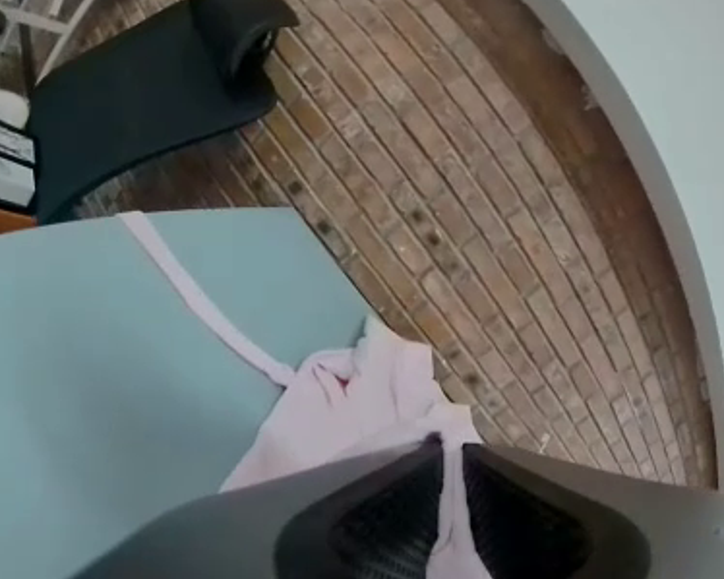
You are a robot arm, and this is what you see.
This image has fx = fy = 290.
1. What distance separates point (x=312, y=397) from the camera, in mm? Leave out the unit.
336
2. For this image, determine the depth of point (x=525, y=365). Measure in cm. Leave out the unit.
62.4
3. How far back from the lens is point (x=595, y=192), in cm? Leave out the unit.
49.2
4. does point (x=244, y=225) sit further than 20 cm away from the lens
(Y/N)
Y
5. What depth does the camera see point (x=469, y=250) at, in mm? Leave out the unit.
597
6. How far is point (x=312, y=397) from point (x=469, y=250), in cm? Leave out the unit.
44.3
